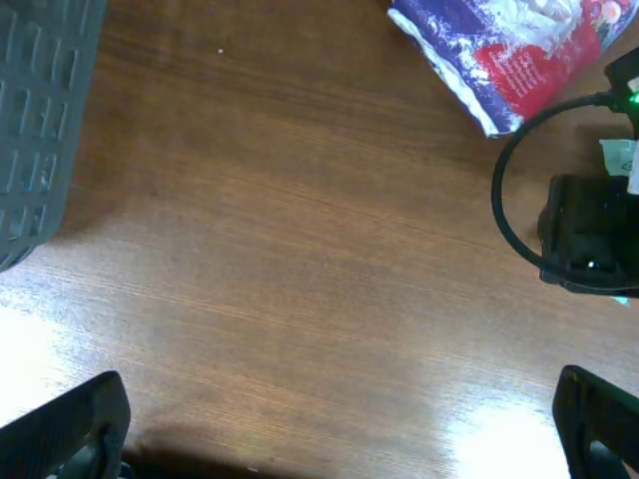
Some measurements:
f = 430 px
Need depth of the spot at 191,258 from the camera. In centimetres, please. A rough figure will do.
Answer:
About 36 centimetres from the camera.
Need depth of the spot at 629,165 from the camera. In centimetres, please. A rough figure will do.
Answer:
About 33 centimetres from the camera.
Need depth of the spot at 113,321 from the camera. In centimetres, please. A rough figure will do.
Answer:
About 37 centimetres from the camera.
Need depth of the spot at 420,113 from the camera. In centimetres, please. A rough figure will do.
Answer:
About 35 centimetres from the camera.
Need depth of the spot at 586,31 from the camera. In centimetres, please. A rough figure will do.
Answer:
About 28 centimetres from the camera.
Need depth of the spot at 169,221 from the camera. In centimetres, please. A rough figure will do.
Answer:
About 36 centimetres from the camera.
